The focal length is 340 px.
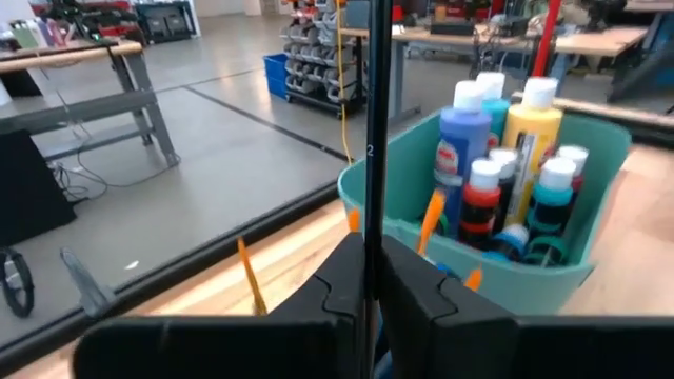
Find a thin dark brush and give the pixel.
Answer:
(371,125)

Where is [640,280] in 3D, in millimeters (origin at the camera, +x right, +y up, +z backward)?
(289, -84, -324)

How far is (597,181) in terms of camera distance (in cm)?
35.0

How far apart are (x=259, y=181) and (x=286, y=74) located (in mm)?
1813

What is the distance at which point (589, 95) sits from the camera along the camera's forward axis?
3.029 metres

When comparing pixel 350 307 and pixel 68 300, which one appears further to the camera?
pixel 68 300

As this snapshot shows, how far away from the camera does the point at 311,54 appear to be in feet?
10.590

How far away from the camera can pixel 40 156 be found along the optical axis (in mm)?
1811

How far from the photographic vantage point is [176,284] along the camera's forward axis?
1.155 feet

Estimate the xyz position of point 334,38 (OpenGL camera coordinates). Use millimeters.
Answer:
(-46, 1304, -2867)

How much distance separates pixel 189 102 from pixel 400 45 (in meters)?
2.500

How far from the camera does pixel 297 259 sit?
1.244 ft

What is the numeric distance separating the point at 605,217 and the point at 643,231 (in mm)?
38

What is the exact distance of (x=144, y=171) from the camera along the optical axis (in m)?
2.569

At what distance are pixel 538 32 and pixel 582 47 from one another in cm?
43.2

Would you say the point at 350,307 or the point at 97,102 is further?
the point at 97,102

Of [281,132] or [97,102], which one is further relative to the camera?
[281,132]

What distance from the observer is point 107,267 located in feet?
5.546
